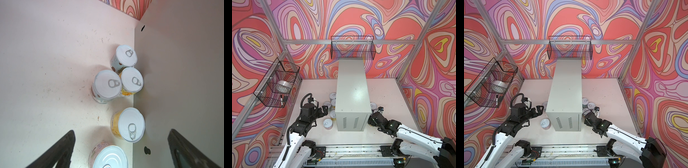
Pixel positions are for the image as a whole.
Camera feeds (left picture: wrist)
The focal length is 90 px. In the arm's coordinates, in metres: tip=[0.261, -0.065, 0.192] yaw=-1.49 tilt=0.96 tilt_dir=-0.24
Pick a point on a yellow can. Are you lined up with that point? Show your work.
Yellow can: pixel (129, 125)
Going straight down, the gripper lands at: (90, 131)
Offset right in the picture ~ 0.081 m
Offset up in the picture ~ 0.012 m
Picture right, in the arm's axes = (cos(yaw), sin(yaw)) = (cos(-1.49), sin(-1.49)) = (0.081, -0.997)
Picture up, in the arm's axes = (-sin(yaw), cos(yaw)) = (0.997, 0.081)
Move = offset right * picture right + offset up * picture up = 0.081 * (0.081, -0.997) + 0.012 * (0.997, 0.081) = (0.019, -0.080) m
New position = tip + move = (0.261, -0.065) + (0.019, -0.080) = (0.280, -0.145) m
Length of the move = sqrt(0.019**2 + (-0.080)**2) = 0.082 m
Lined up (within 0.02 m)? 0.082 >= 0.02, so no
